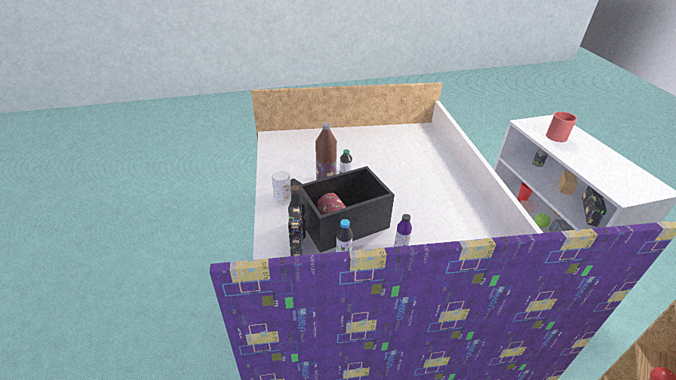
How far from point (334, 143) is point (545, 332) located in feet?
3.11

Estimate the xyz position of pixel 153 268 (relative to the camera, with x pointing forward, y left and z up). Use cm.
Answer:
(231.0, 112.4, -47.6)

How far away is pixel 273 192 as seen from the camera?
62.91 inches

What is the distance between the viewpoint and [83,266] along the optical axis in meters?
2.31

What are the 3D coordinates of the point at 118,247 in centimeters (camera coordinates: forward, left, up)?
(243.2, 140.5, -37.0)

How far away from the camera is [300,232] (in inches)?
48.91

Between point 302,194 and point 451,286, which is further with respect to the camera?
point 302,194

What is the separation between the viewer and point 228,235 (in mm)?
2536

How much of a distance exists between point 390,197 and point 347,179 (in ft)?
0.67

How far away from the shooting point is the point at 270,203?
1.59 metres

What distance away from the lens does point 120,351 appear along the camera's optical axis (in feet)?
6.22

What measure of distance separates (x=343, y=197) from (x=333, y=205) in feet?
0.48

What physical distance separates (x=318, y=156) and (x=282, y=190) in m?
0.20

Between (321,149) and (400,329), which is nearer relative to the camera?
(400,329)

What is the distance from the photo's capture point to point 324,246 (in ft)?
4.49

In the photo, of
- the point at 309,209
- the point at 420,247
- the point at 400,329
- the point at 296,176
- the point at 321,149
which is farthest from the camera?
the point at 296,176

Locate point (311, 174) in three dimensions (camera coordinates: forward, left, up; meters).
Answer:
(1.751, 0.120, 0.071)

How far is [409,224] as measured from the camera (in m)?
1.31

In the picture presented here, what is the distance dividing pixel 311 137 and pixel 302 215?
2.458 ft

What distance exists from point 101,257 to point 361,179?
6.025 feet

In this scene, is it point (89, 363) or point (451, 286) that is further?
point (89, 363)

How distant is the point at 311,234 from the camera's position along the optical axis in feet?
4.66

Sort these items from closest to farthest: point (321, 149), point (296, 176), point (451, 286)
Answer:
point (451, 286) < point (321, 149) < point (296, 176)
